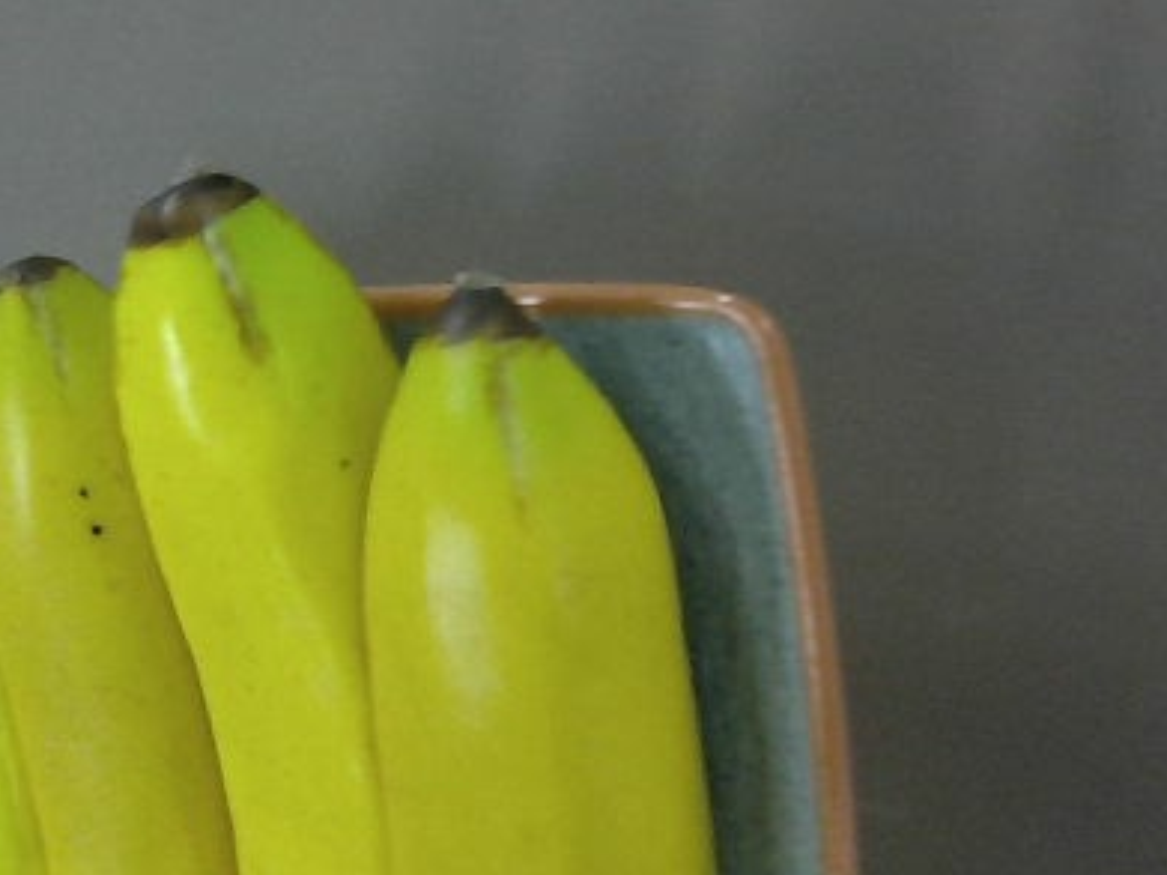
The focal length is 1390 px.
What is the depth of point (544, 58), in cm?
25.5
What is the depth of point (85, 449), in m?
0.189
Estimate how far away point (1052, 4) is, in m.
0.215
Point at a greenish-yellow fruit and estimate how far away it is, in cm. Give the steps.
Pixel: (538, 733)
Edges: (371, 651), (680, 619)
Size in the image = √((680 - 371)² + (651 - 619)²) = 311 px
Actual size ≈ 3.6 cm
Depth = focal length × actual size / size in the image = 1390 × 3.6 / 311 = 16.1 cm
